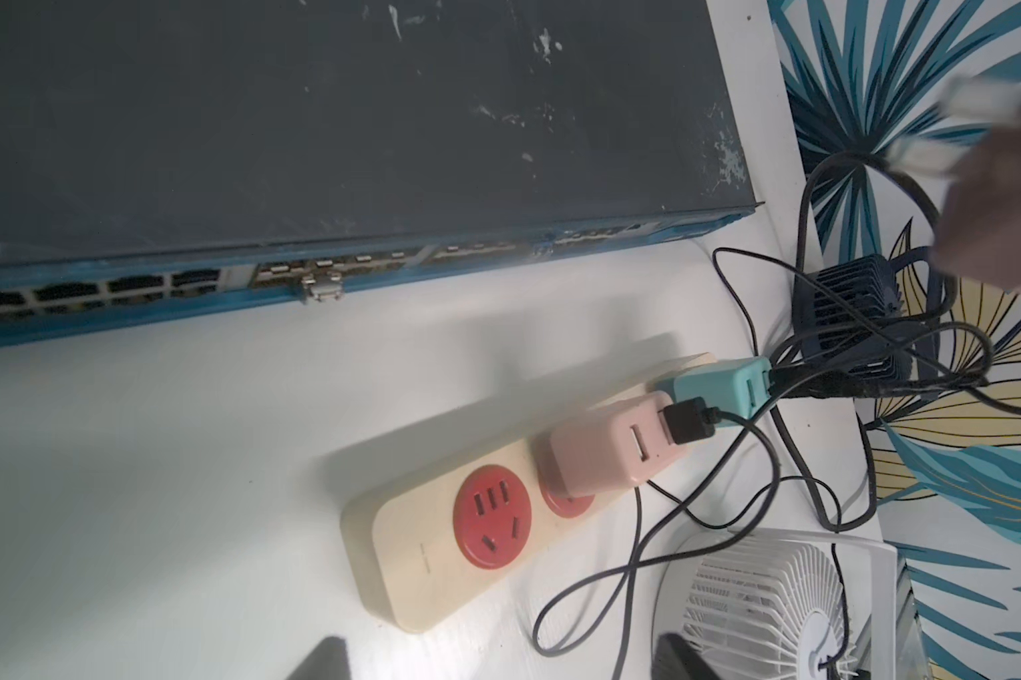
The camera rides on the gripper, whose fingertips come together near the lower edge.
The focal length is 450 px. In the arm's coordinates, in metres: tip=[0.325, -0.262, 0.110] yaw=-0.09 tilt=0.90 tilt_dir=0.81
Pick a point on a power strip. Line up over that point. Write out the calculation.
Power strip: at (407, 554)
Spot straight below the gripper: (365, 593)
Offset right in the picture ≈ 0.011 m
Offset up in the picture ≈ 0.012 m
Picture right, in the arm's axes = (cos(yaw), sin(yaw)) = (cos(-0.09), sin(-0.09)) = (0.996, -0.090)
Picture up, in the arm's axes = (-sin(yaw), cos(yaw)) = (0.090, 0.996)
Move = offset right * picture right + offset up * picture up = 0.011 * (0.996, -0.090) + 0.012 * (0.090, 0.996) = (0.012, 0.011) m
Target = tip + move = (0.325, -0.262) + (0.012, 0.011) = (0.337, -0.251) m
Distance to move = sqrt(0.012^2 + 0.011^2) = 0.016 m
Already lined up (within 0.02 m)? 0.016 < 0.02, so yes
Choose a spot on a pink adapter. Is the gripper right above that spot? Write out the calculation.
Pink adapter: at (609, 444)
Spot straight below the gripper: (365, 593)
Offset right in the picture ≈ 0.064 m
Offset up in the picture ≈ 0.046 m
Picture right, in the arm's axes = (cos(yaw), sin(yaw)) = (cos(-0.09), sin(-0.09)) = (0.996, -0.090)
Picture up, in the arm's axes = (-sin(yaw), cos(yaw)) = (0.090, 0.996)
Move = offset right * picture right + offset up * picture up = 0.064 * (0.996, -0.090) + 0.046 * (0.090, 0.996) = (0.068, 0.040) m
Target = tip + move = (0.325, -0.262) + (0.068, 0.040) = (0.393, -0.222) m
Distance to move = sqrt(0.068^2 + 0.040^2) = 0.079 m
Lined up (within 0.02 m)? 0.079 >= 0.02, so no
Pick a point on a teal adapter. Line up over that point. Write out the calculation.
Teal adapter: at (719, 384)
Spot straight below the gripper: (365, 593)
Offset right in the picture ≈ 0.146 m
Offset up in the picture ≈ 0.076 m
Picture right, in the arm's axes = (cos(yaw), sin(yaw)) = (cos(-0.09), sin(-0.09)) = (0.996, -0.090)
Picture up, in the arm's axes = (-sin(yaw), cos(yaw)) = (0.090, 0.996)
Move = offset right * picture right + offset up * picture up = 0.146 * (0.996, -0.090) + 0.076 * (0.090, 0.996) = (0.152, 0.063) m
Target = tip + move = (0.325, -0.262) + (0.152, 0.063) = (0.477, -0.199) m
Distance to move = sqrt(0.152^2 + 0.063^2) = 0.165 m
Already lined up (within 0.02 m)? 0.165 >= 0.02, so no
